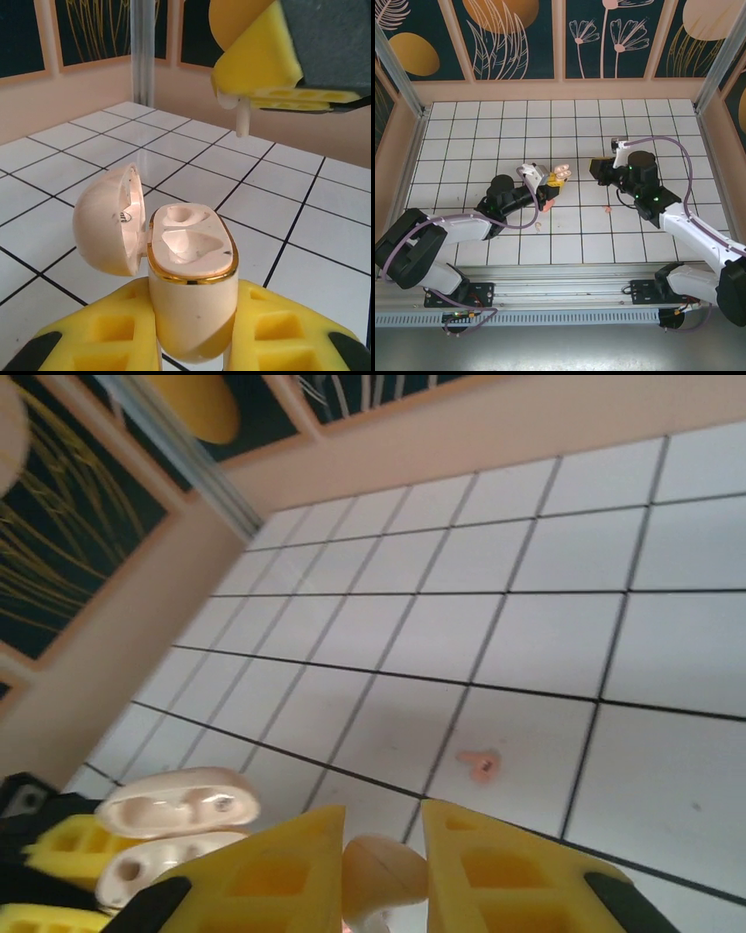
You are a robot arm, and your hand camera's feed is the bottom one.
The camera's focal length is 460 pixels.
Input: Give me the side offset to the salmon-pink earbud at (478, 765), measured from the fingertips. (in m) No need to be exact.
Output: right 0.07 meters
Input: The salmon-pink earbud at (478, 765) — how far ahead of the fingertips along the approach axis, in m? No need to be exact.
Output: 0.19 meters
